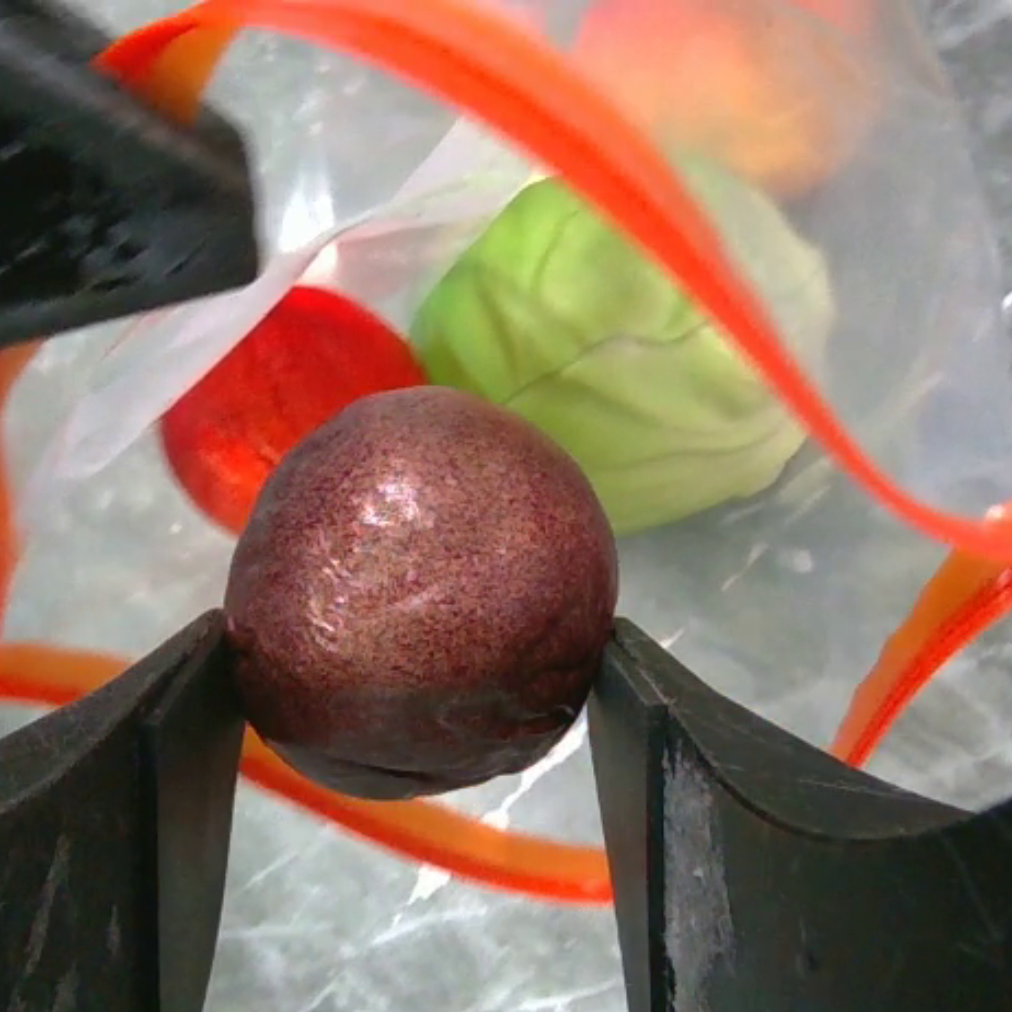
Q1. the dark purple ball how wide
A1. 1.9 inches.

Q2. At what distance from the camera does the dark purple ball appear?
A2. 4.5 inches.

